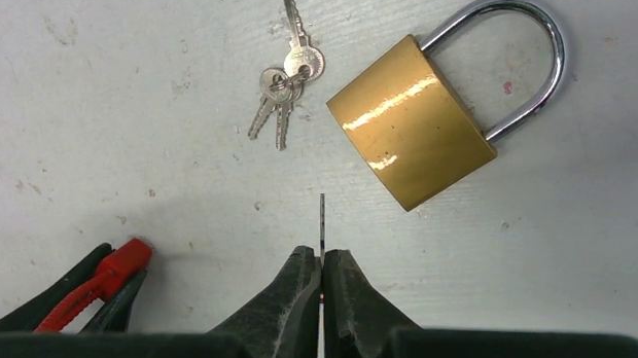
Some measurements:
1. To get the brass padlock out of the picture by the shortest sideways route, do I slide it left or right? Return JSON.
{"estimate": "right"}
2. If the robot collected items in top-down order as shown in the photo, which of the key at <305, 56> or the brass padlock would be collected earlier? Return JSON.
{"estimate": "the key"}
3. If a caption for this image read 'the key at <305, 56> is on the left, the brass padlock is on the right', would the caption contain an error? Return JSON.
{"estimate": "no"}
